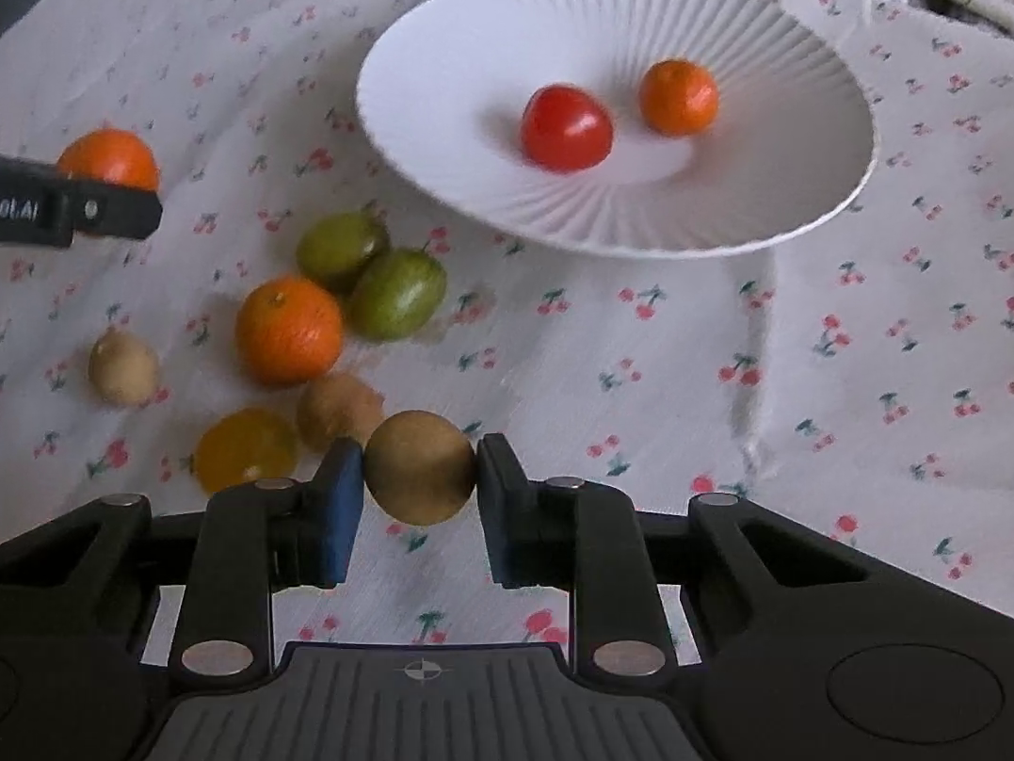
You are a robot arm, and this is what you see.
(1) Is it true that the small orange near (290, 323) is closer to the camera than the brown round fruit near (421, 459)?
Solution: no
(2) If your eyes travel up the frame, which of the tomato near (567, 127) or the small orange near (290, 323) is the final one they meet?
Solution: the tomato
(3) Should a centred tool travel away from or towards the left side of the frame to grab the small orange near (290, 323)?
Solution: towards
